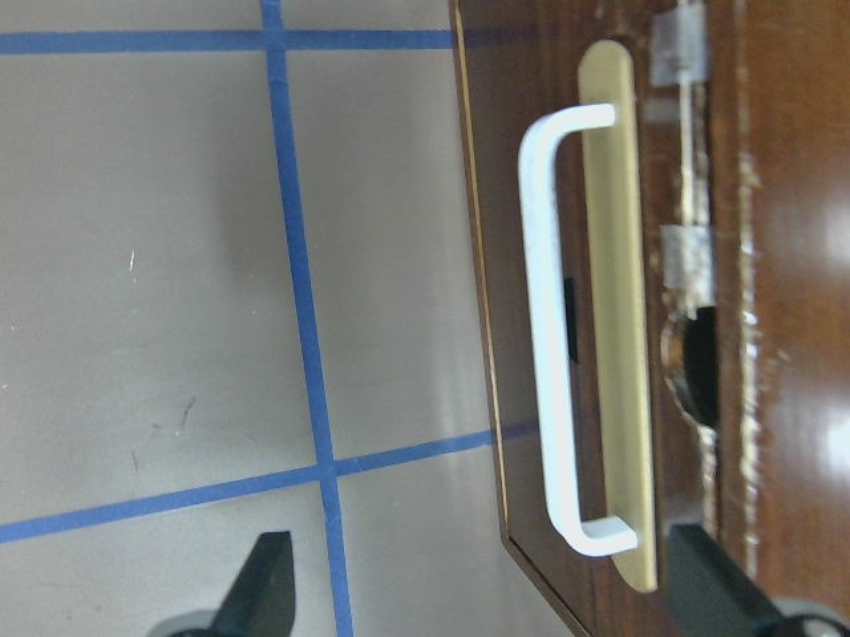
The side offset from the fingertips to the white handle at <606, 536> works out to 54 millimeters to the right.
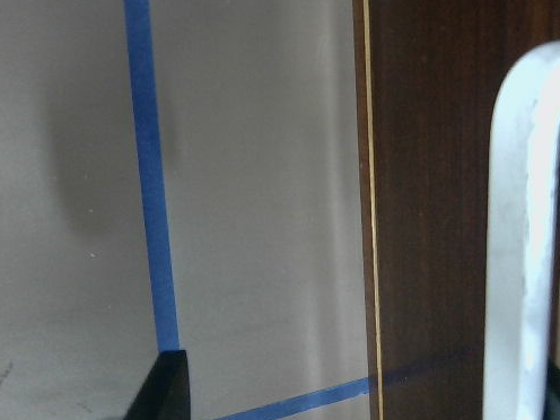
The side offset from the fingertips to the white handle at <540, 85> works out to 42 millimeters to the right.
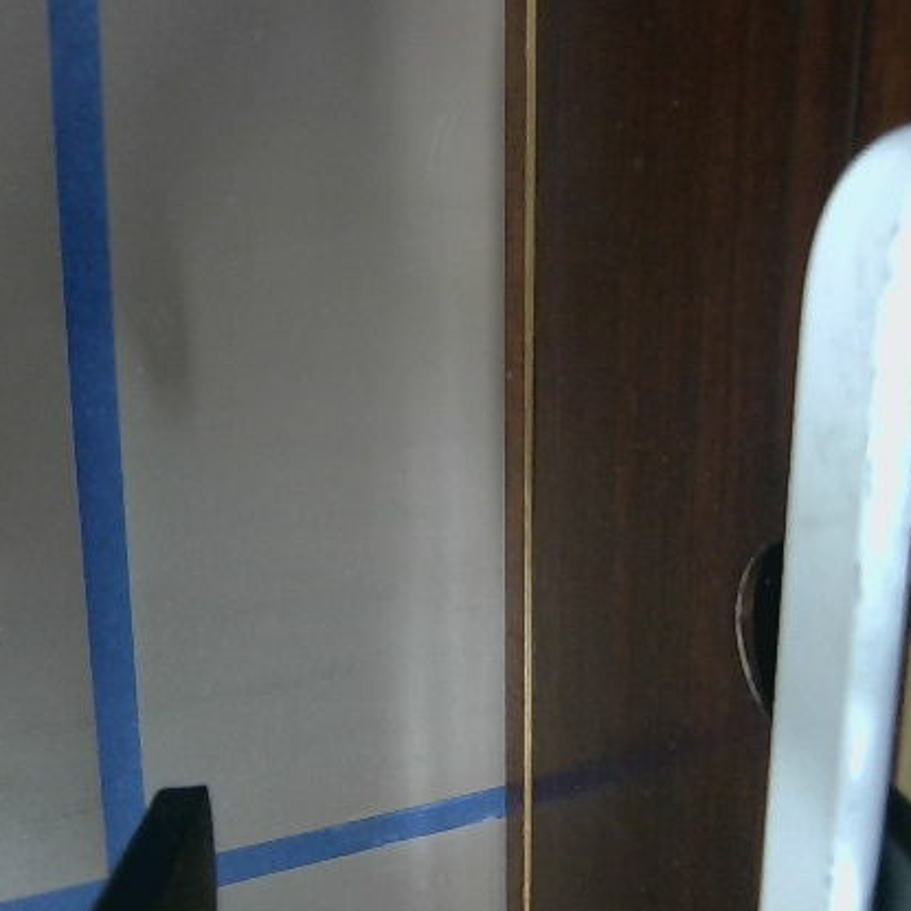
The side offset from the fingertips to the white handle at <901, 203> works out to 36 millimeters to the right.
